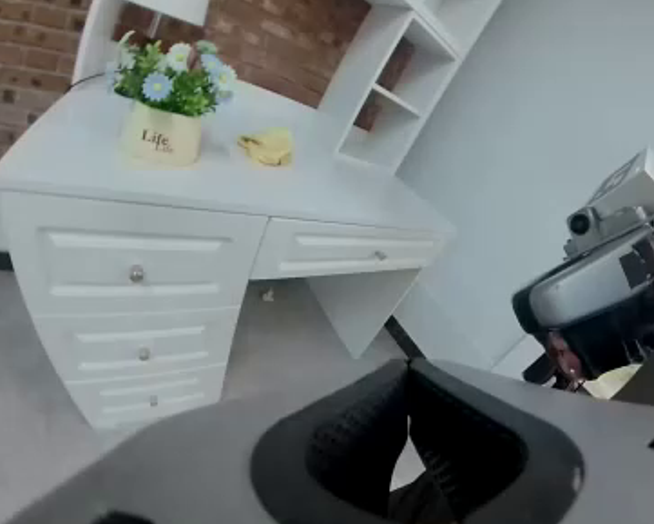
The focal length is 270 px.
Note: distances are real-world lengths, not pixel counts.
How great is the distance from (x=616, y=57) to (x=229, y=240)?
1.36m

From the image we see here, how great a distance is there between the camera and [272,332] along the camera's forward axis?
1.22m

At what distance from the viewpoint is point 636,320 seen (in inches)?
4.40

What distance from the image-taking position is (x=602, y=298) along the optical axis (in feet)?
0.31

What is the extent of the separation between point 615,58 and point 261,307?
1.81m

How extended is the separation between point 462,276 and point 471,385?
1.15m

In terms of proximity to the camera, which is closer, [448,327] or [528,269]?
[528,269]

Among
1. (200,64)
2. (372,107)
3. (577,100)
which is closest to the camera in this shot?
(200,64)

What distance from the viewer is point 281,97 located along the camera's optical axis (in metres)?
0.86

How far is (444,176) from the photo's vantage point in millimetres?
1100

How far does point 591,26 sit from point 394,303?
4.641 feet

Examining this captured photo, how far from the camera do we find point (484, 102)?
90.3 cm

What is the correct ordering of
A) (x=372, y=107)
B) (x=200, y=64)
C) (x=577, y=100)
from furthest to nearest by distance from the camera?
(x=372, y=107)
(x=577, y=100)
(x=200, y=64)

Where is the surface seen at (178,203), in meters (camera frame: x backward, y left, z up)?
(-0.374, 0.208, 0.074)

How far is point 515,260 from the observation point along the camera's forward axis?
0.91 meters

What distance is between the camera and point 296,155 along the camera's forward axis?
0.69m

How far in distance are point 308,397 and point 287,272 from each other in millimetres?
498

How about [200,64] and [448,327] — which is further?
[448,327]

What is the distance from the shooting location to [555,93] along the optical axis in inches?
26.59

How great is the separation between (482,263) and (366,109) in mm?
822

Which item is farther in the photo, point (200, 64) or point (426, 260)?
point (426, 260)

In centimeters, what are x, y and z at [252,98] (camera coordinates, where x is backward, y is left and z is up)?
(-82.5, 26.7, 51.8)

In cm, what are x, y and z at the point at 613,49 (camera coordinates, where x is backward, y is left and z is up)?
(-45.8, -99.9, 78.0)
